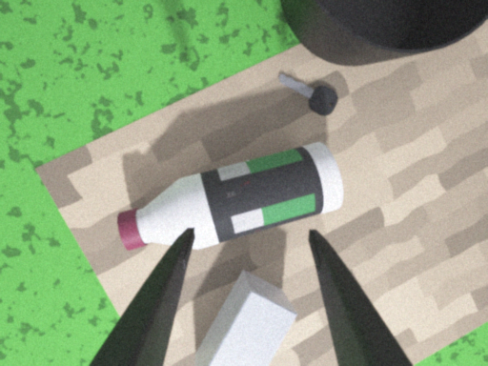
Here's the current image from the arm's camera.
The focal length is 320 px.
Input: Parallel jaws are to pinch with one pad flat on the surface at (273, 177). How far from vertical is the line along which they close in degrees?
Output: 27°
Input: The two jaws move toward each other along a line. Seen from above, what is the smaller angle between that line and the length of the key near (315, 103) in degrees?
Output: 26°
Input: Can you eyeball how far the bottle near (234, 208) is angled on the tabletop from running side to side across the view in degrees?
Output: 15°
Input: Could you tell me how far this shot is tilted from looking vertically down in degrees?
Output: 8°
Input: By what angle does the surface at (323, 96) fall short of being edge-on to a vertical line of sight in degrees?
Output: 90°
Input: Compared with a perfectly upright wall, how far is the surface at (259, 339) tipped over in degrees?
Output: 90°
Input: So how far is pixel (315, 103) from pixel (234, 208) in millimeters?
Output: 126 millimetres
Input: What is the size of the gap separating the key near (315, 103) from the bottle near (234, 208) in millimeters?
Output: 33 millimetres
